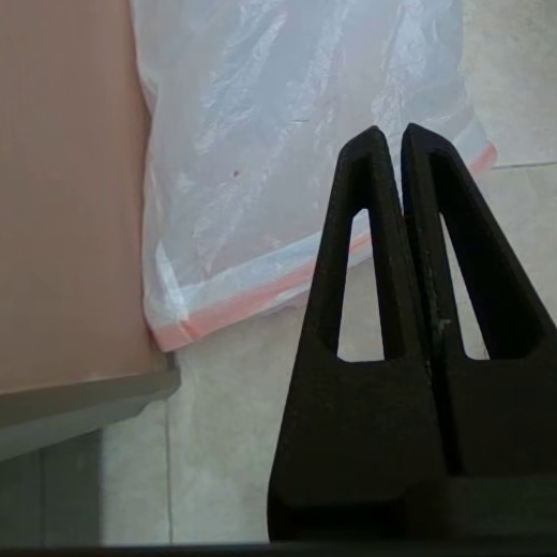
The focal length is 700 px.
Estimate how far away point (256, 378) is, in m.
0.679
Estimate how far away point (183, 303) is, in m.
0.558
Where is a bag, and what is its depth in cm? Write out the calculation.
Location: (301, 41)
Endpoints: (145, 94), (459, 77)
Size in the image = sqrt((459 - 145)^2 + (94 - 77)^2) = 314 px
Actual size ≈ 26.8 cm
Depth = focal length * actual size / size in the image = 700 * 26.8 / 314 = 59.7 cm
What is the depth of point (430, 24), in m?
0.592
